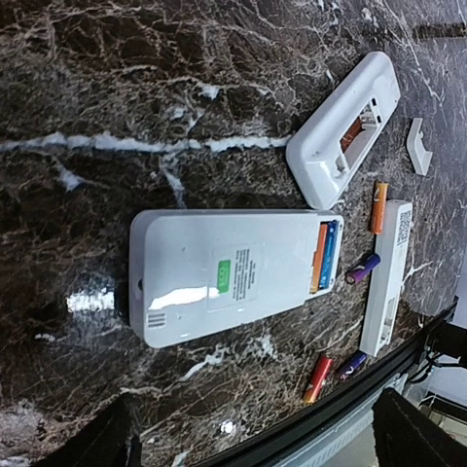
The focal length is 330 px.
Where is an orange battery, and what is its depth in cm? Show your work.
Pixel: (380, 190)
Endpoints: (376, 234), (381, 182)
Apparent size = √((381 - 376)² + (234 - 182)²) = 52 px
Real size ≈ 4.2 cm
Depth = focal length × real size / apparent size = 330 × 4.2 / 52 = 26.7 cm
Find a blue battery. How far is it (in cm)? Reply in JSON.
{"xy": [359, 357], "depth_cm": 29.8}
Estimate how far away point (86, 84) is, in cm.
10.1
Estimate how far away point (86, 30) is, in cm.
9.4
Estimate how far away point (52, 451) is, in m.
0.113
